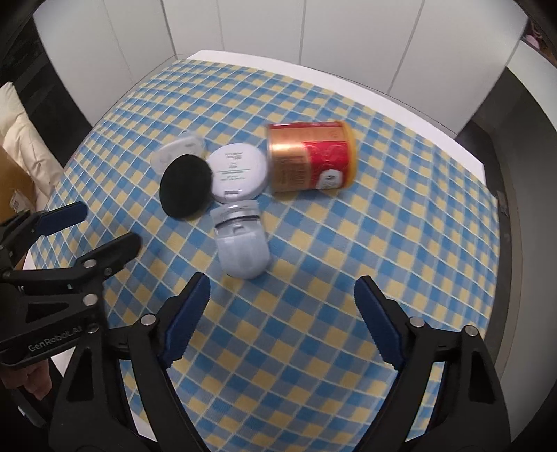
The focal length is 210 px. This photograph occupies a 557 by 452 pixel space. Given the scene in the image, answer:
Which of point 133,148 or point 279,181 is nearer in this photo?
point 279,181

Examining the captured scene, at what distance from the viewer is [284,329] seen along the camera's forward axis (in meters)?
0.137

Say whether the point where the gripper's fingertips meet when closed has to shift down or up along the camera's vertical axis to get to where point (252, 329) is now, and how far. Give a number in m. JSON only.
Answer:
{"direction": "down", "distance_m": 0.042}

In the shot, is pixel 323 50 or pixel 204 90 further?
pixel 323 50

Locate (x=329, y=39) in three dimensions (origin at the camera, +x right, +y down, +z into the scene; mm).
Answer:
(220, -800, 689)

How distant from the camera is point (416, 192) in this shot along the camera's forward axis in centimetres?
18.1

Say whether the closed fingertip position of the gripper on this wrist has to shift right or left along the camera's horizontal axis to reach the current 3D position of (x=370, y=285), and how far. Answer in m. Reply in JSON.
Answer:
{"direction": "right", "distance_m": 0.043}

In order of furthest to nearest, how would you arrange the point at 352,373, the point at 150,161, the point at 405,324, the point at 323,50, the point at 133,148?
1. the point at 323,50
2. the point at 133,148
3. the point at 150,161
4. the point at 352,373
5. the point at 405,324

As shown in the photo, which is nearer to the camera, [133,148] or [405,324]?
[405,324]

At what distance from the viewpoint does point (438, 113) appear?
0.738 m

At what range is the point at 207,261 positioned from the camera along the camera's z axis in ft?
0.503

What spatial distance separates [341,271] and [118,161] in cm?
25.8

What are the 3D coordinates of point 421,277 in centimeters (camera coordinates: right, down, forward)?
(12.1, 5.0, 15.0)

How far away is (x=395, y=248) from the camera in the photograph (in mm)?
160

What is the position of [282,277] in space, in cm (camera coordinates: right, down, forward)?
(0.2, 4.3, 15.1)

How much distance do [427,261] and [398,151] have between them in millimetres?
121

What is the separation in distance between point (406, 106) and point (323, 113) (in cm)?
93.5

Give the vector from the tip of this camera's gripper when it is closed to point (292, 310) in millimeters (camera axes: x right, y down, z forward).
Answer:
(8, 29, 13)

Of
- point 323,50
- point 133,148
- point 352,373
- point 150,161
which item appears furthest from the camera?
point 323,50

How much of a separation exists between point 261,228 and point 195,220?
6.0 cm

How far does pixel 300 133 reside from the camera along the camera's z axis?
0.440ft

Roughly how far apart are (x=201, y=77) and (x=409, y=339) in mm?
355

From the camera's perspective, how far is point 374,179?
18.5 centimetres

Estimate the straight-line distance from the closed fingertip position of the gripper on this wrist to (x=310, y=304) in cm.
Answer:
3.6

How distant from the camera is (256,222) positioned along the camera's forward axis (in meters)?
0.148

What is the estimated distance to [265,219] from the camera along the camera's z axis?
168 mm

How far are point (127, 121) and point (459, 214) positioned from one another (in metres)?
0.426
